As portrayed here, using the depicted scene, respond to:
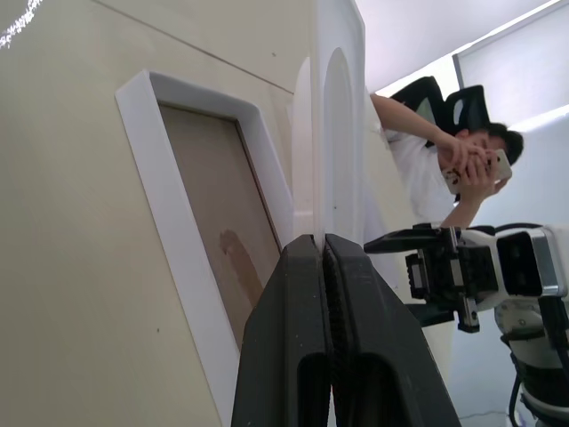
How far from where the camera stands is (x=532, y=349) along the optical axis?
0.311 meters

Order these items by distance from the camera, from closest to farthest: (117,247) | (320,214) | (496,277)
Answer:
(320,214), (117,247), (496,277)

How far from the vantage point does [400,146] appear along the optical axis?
1.074 meters

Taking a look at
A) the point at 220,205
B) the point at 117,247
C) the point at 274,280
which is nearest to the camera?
the point at 274,280

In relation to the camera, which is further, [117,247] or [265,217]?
[265,217]

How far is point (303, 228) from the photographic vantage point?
10.3 centimetres

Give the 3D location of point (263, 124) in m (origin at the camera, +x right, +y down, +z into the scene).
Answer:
(-0.014, -0.060, 0.233)

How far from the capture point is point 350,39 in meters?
0.147

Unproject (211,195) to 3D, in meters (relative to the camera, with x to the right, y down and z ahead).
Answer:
(-0.040, -0.011, 0.187)

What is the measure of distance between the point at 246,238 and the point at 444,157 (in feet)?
3.222

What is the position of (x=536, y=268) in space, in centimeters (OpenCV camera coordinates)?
(15.9, 3.4, 21.8)

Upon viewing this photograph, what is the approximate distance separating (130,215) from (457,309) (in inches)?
9.43

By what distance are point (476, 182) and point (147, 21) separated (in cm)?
98.3

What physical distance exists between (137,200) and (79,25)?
0.274ft

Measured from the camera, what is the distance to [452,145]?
0.992 m

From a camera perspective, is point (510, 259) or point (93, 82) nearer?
point (93, 82)

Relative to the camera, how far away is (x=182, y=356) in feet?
0.460

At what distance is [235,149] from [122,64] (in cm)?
7.9

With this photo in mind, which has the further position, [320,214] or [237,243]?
[237,243]

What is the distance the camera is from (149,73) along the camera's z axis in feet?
0.532

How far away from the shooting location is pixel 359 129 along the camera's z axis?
16.5 centimetres

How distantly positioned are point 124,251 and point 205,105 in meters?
0.103

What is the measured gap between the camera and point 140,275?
138mm
